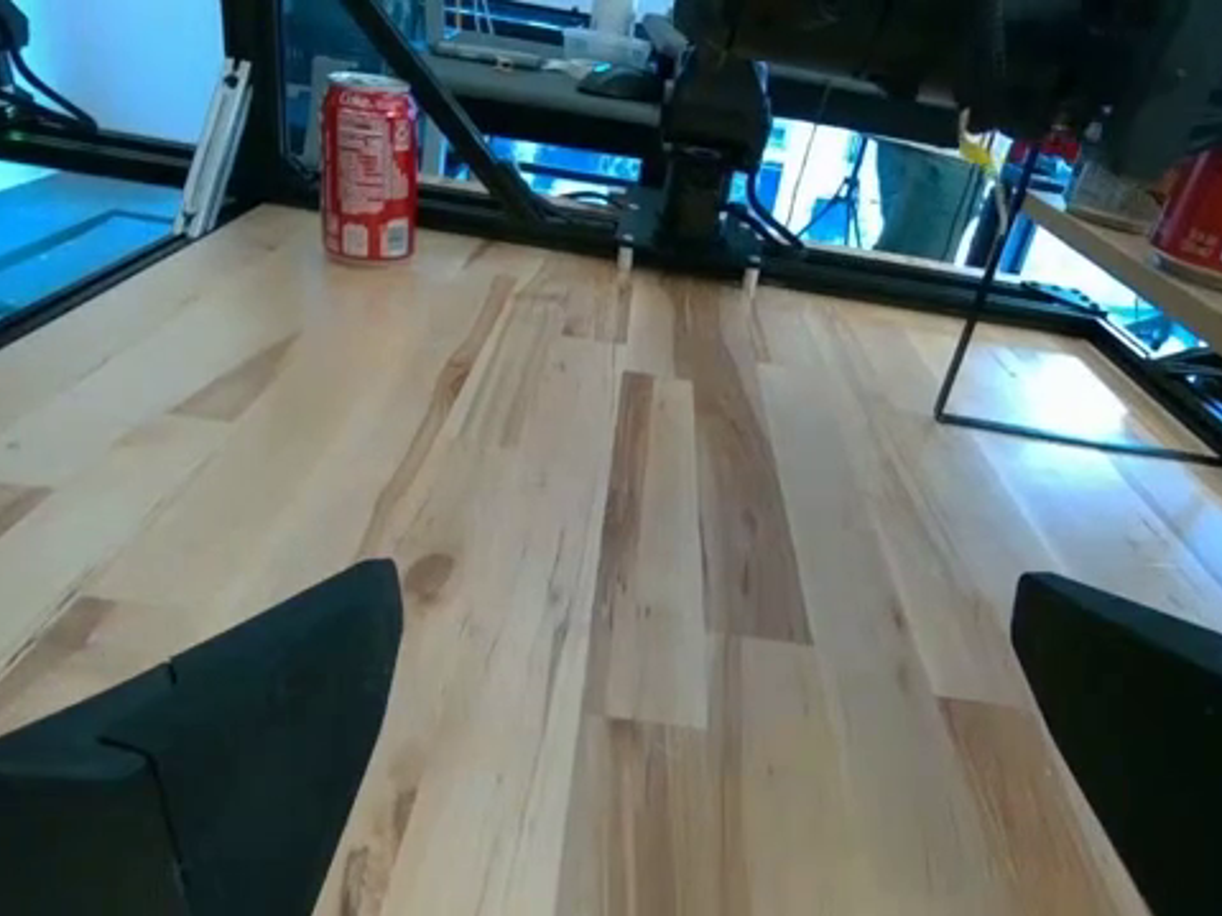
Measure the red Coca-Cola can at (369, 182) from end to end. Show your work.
Physical size ~ 12.3 cm
Edge pixels: (369, 75), (369, 261)
Apparent size = 261 - 75 = 186 px
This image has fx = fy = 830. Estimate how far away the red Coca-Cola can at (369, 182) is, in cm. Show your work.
Distance = focal length * physical size / apparent size = 830 * 12.3 / 186 = 54.9 cm
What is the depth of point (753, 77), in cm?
62.4
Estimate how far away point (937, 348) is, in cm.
65.4
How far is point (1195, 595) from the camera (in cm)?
40.6
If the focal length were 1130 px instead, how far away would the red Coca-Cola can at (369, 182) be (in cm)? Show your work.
Distance = focal length * physical size / apparent size = 1130 * 12.3 / 186 = 74.7 cm
